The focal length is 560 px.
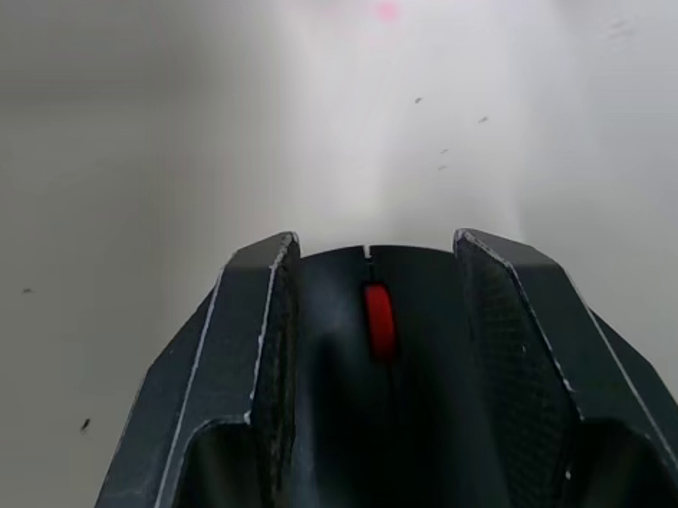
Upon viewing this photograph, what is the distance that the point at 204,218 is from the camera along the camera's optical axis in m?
0.143

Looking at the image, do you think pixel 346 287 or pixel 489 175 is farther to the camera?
pixel 489 175

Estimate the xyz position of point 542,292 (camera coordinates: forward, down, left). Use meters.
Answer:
(0.072, 0.005, -0.025)

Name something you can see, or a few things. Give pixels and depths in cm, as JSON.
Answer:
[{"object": "red wheel", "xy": [379, 319], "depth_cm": 11.4}]

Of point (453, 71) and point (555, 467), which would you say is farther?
point (453, 71)

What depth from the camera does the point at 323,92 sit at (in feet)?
0.512

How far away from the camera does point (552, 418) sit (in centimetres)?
6.5

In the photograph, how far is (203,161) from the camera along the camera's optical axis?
0.486 ft

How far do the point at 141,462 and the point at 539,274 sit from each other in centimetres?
5.2

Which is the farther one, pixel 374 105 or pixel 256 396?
pixel 374 105

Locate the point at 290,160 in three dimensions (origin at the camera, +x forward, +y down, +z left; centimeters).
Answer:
(14.9, -2.5, 1.3)

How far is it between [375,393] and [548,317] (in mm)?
49

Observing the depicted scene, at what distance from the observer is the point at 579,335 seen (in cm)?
6.7

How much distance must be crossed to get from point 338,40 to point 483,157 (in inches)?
2.13

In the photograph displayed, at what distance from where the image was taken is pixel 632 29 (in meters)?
0.166

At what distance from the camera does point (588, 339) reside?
0.066m

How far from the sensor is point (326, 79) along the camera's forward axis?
15.7 centimetres
